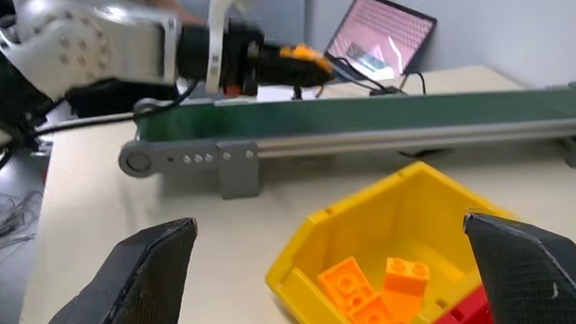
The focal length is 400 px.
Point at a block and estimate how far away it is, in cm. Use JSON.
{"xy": [343, 282], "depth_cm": 29.4}
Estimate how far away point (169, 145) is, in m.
0.376
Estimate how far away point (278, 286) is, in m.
0.294
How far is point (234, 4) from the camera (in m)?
0.307
